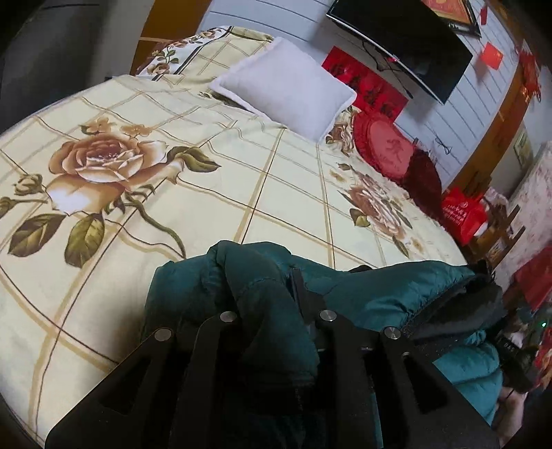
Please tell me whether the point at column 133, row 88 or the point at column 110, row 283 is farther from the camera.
The more distant is the point at column 133, row 88.
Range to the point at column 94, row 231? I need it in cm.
Approximately 12.8 cm.
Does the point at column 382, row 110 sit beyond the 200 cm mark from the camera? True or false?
false
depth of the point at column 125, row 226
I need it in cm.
That's 14.7 cm.
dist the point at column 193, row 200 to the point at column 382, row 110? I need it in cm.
106.5 cm or so.
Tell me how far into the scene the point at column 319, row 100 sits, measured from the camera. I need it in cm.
Maybe 58.8 cm.
